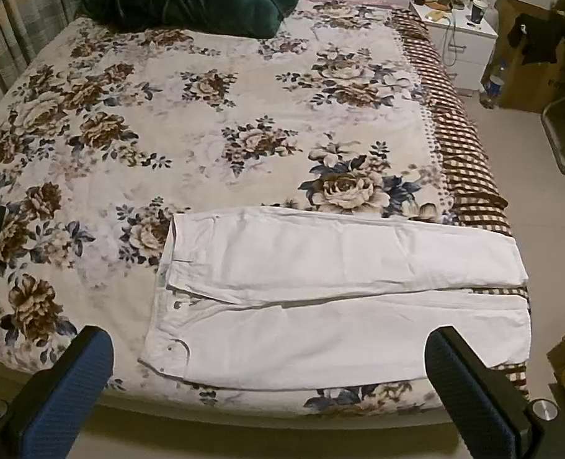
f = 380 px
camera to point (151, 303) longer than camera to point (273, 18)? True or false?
False.
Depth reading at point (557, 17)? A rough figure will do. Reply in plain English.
Measured from the camera, point (557, 17) is 1.5 m away.
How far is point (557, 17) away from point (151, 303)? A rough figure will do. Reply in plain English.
From point (557, 17) to point (151, 303) it is 2.5 m.
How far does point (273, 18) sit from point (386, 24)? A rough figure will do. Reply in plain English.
In the real scene, point (386, 24) and point (273, 18) are separated by 0.5 m, point to point.
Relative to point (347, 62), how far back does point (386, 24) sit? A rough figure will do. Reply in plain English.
The depth of point (386, 24) minus the depth of point (347, 62) comes out to 0.2 m.
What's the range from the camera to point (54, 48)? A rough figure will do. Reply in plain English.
The camera sees point (54, 48) at a depth of 1.3 m.
